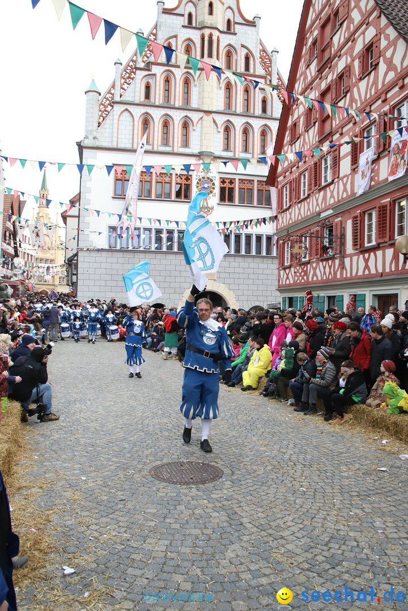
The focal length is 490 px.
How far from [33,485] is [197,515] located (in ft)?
6.08

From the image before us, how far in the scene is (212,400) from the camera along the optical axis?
7.01m

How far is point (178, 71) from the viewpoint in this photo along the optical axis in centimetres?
3353

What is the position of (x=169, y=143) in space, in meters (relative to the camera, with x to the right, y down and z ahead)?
(-2.34, -11.04, 33.59)

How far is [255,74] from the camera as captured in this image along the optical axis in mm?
34281

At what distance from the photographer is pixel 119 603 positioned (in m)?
3.26

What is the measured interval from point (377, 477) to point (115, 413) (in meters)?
4.84

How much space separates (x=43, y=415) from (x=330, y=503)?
5.08 meters

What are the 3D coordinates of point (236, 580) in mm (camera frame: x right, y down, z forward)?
(232, 1991, 3562)

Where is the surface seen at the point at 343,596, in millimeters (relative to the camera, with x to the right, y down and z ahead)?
(965, 2023, 3416)

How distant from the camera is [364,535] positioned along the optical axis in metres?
4.35

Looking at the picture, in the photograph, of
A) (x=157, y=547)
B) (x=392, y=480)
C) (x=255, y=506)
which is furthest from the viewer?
(x=392, y=480)

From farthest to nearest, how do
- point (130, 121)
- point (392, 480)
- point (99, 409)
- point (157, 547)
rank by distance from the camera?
point (130, 121)
point (99, 409)
point (392, 480)
point (157, 547)

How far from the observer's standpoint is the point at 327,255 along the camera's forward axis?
2038 cm

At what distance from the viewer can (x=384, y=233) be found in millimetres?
16312

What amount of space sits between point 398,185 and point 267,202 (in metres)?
20.4

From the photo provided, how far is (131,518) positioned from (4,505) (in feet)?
7.13

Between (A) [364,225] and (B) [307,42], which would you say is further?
(B) [307,42]

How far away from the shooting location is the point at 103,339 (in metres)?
27.7

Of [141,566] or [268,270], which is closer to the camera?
[141,566]

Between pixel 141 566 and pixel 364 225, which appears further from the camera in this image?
pixel 364 225

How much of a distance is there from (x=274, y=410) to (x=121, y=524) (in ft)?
19.7

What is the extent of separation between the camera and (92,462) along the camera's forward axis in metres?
6.12
